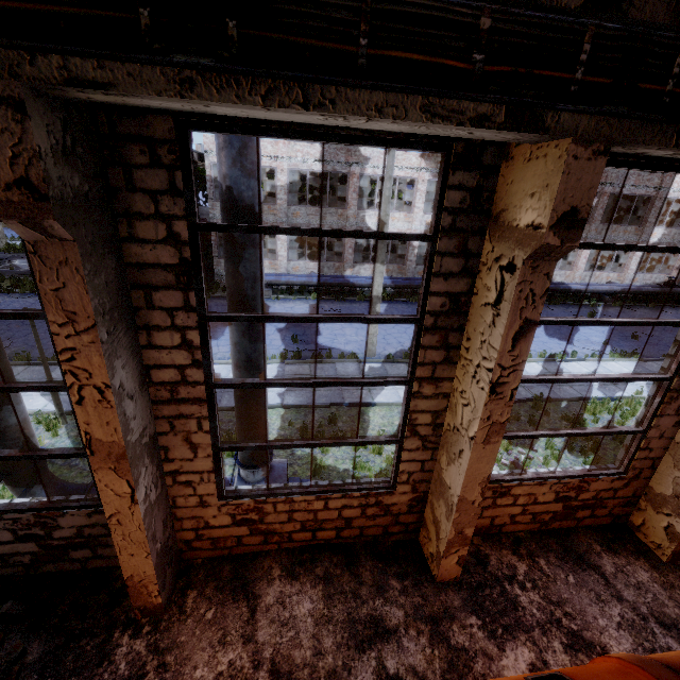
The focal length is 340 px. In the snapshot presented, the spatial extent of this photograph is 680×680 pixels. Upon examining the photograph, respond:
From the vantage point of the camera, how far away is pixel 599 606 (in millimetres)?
5543

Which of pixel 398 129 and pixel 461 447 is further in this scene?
pixel 461 447

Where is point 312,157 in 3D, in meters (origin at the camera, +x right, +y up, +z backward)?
(-1.66, 11.17, -20.84)

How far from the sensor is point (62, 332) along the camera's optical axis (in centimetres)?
321

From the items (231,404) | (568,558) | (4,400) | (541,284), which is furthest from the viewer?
(231,404)

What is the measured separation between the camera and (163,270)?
3.86m

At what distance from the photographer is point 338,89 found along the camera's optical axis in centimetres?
258

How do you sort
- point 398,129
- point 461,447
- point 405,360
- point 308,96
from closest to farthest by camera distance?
point 308,96
point 398,129
point 461,447
point 405,360

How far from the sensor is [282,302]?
2088 cm

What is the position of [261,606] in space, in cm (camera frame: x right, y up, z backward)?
(-117, -400, -511)

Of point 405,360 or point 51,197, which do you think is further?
point 405,360

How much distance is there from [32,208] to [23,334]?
16.4m

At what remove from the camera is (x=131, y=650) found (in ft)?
15.3

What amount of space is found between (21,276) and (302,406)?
23.9 m

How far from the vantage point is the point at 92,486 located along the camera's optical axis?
6434 mm

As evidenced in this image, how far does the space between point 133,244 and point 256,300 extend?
1839 mm

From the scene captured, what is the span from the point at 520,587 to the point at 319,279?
727 inches

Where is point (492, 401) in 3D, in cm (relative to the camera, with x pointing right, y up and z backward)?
(190, -76, -423)

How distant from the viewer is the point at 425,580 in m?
5.61

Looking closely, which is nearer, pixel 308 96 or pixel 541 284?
pixel 308 96

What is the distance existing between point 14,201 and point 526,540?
28.6 feet

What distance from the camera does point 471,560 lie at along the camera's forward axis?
6.04 metres

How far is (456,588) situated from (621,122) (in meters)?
6.51
